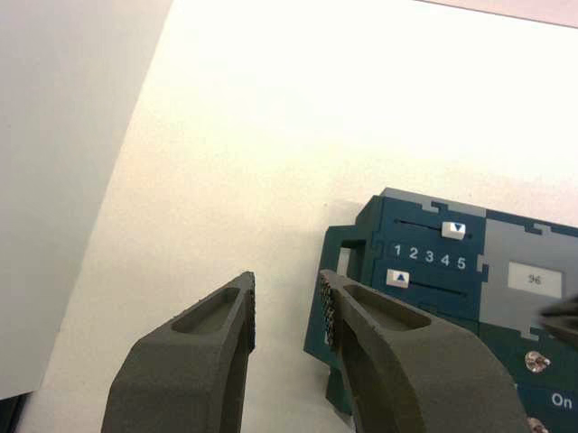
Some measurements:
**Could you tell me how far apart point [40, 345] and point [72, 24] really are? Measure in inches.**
12.4 inches

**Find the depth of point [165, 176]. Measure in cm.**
47.4 centimeters

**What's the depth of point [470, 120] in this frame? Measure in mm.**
523 millimeters

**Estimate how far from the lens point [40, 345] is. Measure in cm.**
37.9 centimeters

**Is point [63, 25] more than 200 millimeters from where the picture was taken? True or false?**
true

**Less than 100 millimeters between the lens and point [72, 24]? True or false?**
false

